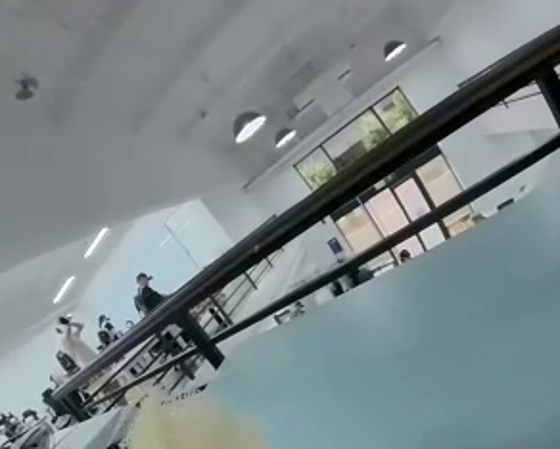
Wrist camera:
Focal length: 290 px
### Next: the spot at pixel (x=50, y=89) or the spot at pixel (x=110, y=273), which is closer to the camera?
the spot at pixel (x=50, y=89)

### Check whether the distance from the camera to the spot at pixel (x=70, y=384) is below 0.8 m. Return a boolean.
false

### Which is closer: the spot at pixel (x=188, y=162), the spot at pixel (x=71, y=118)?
the spot at pixel (x=71, y=118)

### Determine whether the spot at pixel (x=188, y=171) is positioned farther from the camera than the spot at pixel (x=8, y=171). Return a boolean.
true

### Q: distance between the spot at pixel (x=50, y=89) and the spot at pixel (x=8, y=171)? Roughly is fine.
around 1.0 m

